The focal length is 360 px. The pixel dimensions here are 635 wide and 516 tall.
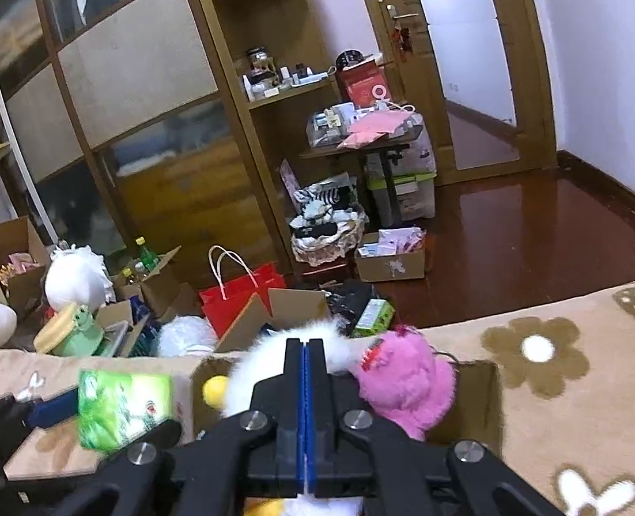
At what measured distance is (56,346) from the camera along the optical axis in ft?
2.359

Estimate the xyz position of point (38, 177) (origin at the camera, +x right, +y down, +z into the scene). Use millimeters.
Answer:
(-1348, -393, 1307)

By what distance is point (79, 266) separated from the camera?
90.2cm

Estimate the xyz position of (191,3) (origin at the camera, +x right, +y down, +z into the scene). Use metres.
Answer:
(-0.421, -0.875, 0.936)

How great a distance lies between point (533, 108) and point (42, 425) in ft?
7.076

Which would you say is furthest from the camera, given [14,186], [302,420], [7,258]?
[14,186]

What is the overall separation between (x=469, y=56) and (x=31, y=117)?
217.4 cm

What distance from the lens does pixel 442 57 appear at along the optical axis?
153.6 centimetres

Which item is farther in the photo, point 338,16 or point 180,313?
point 338,16

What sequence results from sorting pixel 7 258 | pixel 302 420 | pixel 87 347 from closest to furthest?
pixel 302 420 → pixel 87 347 → pixel 7 258

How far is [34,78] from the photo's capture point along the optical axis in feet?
3.477

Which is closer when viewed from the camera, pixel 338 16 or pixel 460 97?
pixel 338 16

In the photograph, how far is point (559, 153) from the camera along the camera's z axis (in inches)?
65.81

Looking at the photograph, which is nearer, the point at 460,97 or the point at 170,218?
the point at 170,218

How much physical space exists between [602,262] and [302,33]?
57.02 inches

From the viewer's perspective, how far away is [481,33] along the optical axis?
1.427 m

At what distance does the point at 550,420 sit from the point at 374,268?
977mm

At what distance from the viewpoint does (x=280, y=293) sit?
0.898 m

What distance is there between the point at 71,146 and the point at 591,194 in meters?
2.479

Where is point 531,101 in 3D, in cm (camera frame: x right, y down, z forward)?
(117.0, -84.1, 154.1)

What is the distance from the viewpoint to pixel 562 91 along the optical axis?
1.457 m

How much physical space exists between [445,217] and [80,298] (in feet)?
4.946

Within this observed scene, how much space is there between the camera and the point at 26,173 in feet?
4.066
